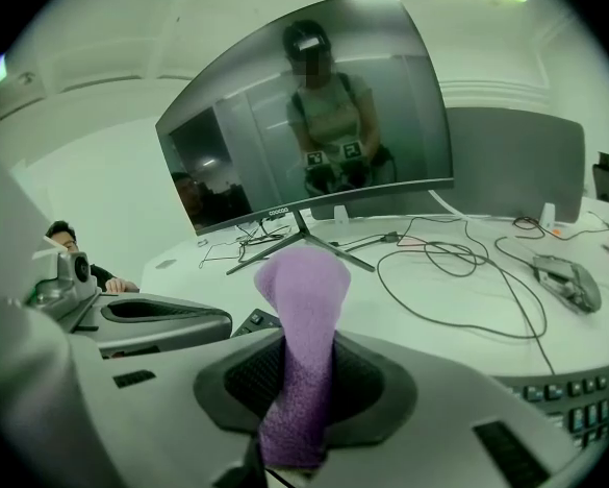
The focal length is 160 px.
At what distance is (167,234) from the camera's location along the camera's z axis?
1609 millimetres

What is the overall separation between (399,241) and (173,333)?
0.335 m

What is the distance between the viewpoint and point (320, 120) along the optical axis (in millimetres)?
210

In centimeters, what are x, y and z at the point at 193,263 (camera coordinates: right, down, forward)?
(-45.3, 7.4, 56.1)

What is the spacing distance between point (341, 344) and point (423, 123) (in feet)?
0.939

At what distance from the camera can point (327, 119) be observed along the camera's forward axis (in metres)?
0.206

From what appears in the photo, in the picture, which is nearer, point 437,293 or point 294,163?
point 437,293

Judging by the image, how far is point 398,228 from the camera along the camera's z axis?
0.327 meters

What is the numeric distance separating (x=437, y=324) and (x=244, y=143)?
39.4 cm

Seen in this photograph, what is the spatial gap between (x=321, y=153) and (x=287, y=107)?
9.6 centimetres

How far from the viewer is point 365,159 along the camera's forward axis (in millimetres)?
217

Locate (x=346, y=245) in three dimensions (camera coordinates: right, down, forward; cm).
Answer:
(8.8, 0.3, 32.4)

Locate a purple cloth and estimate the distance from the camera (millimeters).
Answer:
(300, 319), 87 millimeters

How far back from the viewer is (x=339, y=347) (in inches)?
2.90

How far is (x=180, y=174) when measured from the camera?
344 millimetres

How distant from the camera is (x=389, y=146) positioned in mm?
196

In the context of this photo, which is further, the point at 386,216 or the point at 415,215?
the point at 386,216

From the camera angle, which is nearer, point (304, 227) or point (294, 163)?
point (294, 163)
